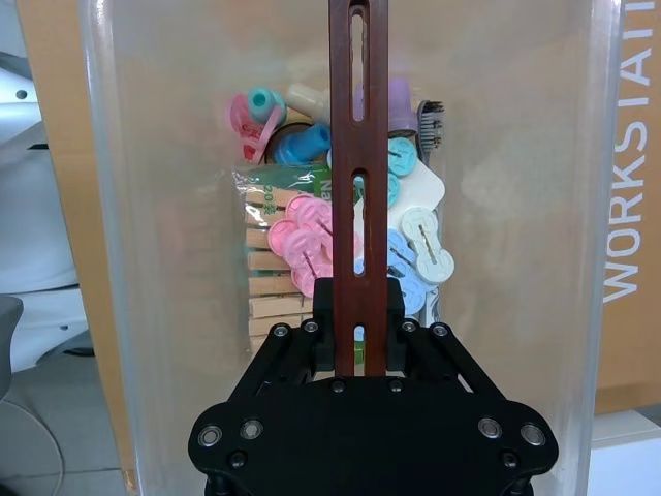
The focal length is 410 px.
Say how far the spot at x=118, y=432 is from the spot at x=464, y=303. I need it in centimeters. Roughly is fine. 34
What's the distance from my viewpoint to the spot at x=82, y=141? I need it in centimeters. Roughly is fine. 32
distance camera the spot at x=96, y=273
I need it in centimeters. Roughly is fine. 34
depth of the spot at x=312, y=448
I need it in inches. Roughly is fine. 4
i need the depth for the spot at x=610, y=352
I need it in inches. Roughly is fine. 16
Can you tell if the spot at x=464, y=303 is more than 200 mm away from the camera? Yes
